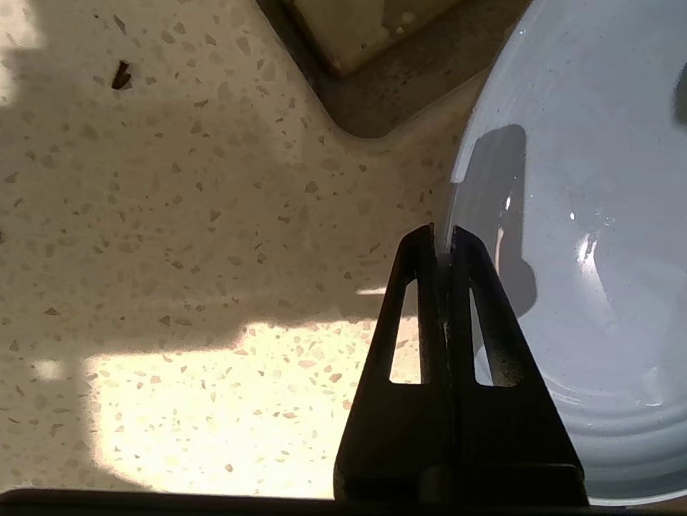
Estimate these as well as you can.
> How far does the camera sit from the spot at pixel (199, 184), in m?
around 0.141 m
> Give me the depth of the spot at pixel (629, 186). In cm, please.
around 14.0 cm
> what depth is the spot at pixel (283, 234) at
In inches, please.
around 5.9 in
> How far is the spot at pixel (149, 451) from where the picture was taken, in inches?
around 6.8 in
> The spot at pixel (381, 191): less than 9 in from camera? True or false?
true
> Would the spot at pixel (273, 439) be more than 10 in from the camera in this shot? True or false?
false
